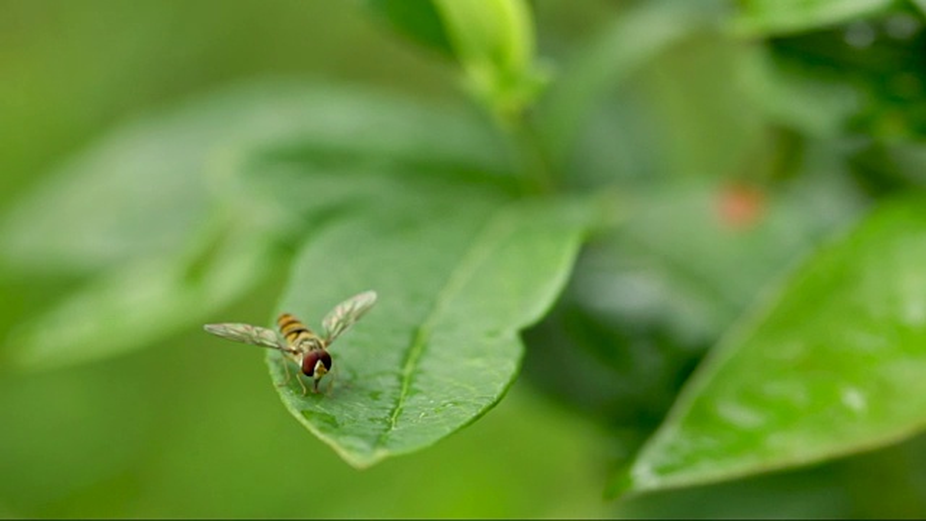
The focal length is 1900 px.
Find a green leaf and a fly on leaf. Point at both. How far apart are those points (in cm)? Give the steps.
Green leaf: at (424, 316), depth ≈ 18.7 cm
Fly on leaf: at (301, 336), depth ≈ 18.0 cm
Difference in the image plane ≈ 1.2 cm
Depth difference = 18.7 - 18.0 = 0.7 cm
Straight-line distance = √(difference in the image plane² + depth difference²) = √(1.2² + 0.7²) = 1.4 cm
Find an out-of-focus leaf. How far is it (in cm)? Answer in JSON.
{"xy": [672, 291], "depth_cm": 22.8}
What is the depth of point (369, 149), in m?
0.24
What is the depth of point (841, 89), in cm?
21.5
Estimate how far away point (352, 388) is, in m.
0.17
